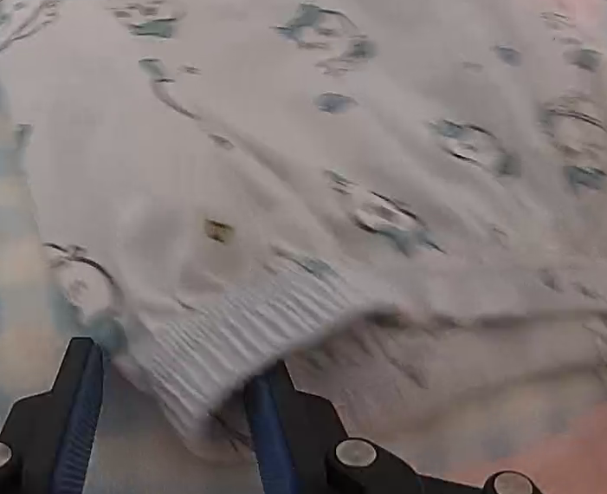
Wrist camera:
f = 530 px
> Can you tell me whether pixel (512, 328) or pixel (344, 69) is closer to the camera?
pixel (512, 328)
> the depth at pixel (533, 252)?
189 mm
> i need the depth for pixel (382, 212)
172 mm
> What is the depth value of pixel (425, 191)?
181 mm
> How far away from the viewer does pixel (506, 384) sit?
172 mm
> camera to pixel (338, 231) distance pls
161 mm
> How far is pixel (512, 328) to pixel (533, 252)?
32 mm
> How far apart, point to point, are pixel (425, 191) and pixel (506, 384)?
72 mm
